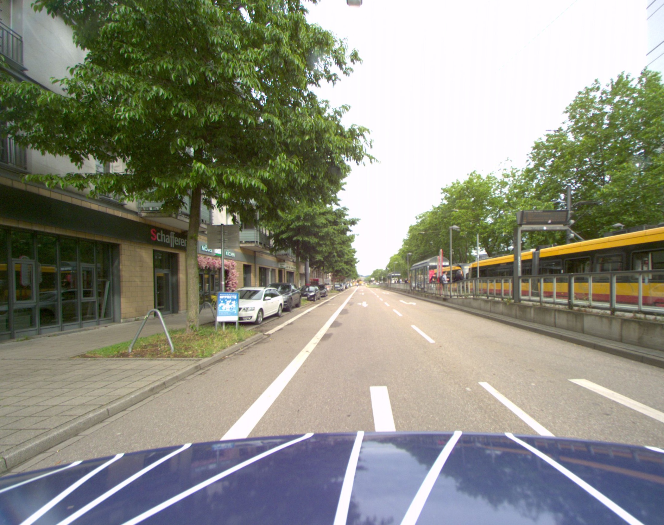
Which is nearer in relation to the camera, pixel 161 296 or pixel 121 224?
pixel 121 224

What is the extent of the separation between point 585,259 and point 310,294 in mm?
19364

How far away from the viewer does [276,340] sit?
29.9 feet

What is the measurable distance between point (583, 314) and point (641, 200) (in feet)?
84.9

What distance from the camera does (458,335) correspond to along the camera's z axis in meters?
8.32

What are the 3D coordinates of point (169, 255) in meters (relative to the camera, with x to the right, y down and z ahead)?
(-7.74, -0.25, 14.98)

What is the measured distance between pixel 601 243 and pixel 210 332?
17144mm

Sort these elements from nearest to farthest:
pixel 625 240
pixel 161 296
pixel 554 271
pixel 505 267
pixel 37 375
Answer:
pixel 37 375 < pixel 625 240 < pixel 161 296 < pixel 554 271 < pixel 505 267

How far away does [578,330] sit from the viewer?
630 cm

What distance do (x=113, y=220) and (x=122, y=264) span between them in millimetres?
1631

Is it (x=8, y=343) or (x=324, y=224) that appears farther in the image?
(x=324, y=224)

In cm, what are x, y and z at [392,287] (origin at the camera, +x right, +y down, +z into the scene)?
(1144, 474, 5255)

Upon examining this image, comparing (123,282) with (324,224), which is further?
(324,224)

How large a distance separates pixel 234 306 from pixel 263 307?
314 cm

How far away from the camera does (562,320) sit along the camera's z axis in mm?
6829

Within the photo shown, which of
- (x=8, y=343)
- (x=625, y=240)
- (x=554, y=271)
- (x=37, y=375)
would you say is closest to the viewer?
(x=37, y=375)

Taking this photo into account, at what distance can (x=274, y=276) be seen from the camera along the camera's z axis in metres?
31.0

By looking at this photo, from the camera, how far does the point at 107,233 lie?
10.9 metres

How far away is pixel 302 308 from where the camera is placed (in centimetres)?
1992

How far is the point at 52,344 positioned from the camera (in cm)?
852

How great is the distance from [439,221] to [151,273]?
43133mm

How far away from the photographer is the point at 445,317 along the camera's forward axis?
40.3 feet

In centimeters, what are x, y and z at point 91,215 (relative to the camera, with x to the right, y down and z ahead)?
(-771, -145, 1045)
